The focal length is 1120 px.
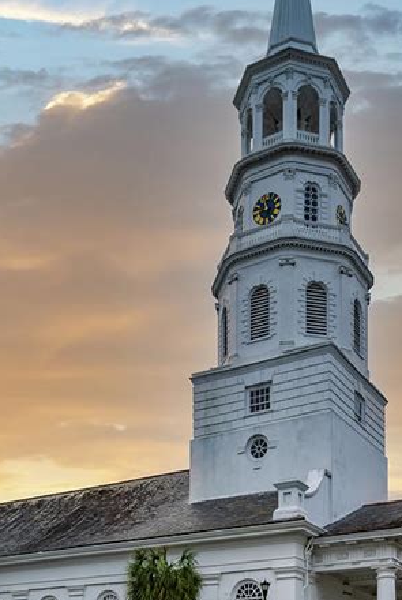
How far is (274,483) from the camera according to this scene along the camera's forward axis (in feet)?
157

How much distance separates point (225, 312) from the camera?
5578 cm

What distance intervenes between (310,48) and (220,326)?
48.0 feet

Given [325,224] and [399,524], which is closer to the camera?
[399,524]

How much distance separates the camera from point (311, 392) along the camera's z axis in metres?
49.1

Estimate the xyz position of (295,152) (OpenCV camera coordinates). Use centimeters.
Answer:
(451, -708, 5398)

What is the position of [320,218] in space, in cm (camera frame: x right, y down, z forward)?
(577, -390, 5407)

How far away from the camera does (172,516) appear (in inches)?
2037

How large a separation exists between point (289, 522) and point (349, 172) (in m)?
19.5

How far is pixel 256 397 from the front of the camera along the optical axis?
169 feet

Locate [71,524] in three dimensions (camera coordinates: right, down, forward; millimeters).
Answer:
(-6555, 11351, 56626)

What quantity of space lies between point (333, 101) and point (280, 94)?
267cm

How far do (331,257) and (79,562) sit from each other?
18559 millimetres

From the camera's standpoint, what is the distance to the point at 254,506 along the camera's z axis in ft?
159

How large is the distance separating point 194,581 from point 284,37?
90.2 ft

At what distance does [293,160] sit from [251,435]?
13.4m

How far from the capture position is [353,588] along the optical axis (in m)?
49.5

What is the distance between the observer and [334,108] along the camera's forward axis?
5652 centimetres

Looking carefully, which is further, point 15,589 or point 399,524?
point 15,589

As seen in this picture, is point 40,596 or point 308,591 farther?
point 40,596

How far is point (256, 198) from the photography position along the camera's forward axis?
181ft
